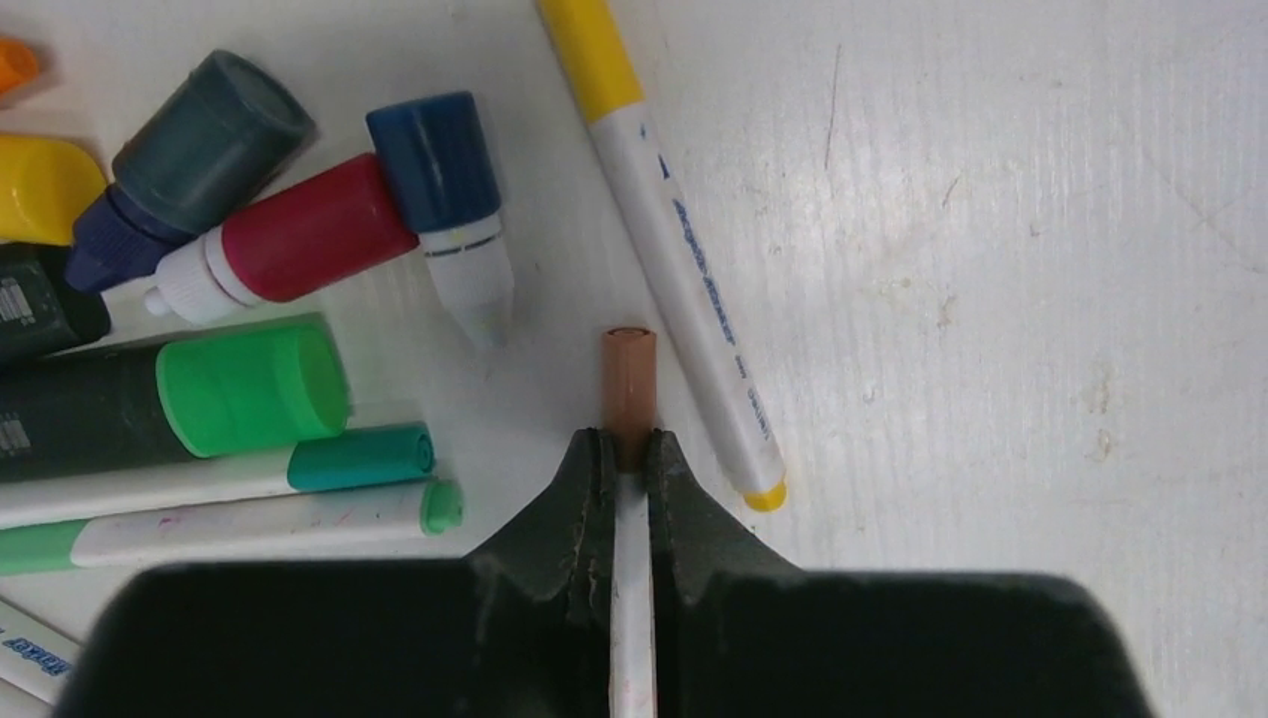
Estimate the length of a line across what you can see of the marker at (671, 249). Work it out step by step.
Actual span ≈ 1.3 cm
Endpoints: (641, 261), (697, 239)
Span in pixels = sqrt((697 - 641)^2 + (261 - 239)^2) = 60 px
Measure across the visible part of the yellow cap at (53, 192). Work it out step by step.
Actual span ≈ 2.0 cm
Endpoints: (53, 139), (53, 244)
Span in pixels = 244 - 139 = 105 px
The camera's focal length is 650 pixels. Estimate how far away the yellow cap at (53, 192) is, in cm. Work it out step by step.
Depth = focal length * actual span / span in pixels = 650 * 2.0 / 105 = 12.4 cm
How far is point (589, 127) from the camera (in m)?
0.132
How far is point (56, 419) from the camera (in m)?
0.138
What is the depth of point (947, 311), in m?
0.144
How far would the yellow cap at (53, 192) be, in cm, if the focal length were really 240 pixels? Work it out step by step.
Depth = focal length * actual span / span in pixels = 240 * 2.0 / 105 = 4.6 cm
